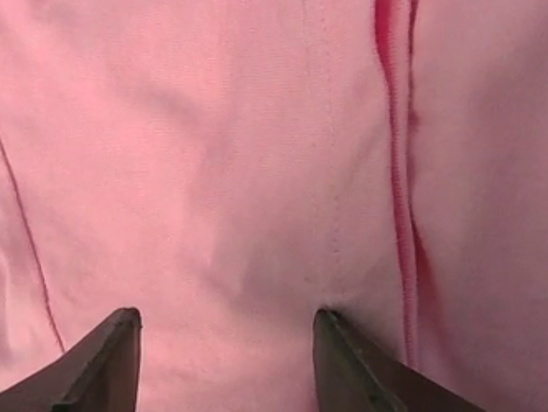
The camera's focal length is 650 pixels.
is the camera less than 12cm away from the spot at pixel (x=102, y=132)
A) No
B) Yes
A
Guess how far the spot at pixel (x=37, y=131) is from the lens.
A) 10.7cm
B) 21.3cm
B
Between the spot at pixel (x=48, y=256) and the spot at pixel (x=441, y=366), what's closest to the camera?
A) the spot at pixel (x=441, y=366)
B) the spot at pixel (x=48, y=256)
A
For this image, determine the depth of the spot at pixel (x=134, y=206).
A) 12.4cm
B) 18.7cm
B
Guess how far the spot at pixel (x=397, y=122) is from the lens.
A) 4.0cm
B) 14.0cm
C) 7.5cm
B
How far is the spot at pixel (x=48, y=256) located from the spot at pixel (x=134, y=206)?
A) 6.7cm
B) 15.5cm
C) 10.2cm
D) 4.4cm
D
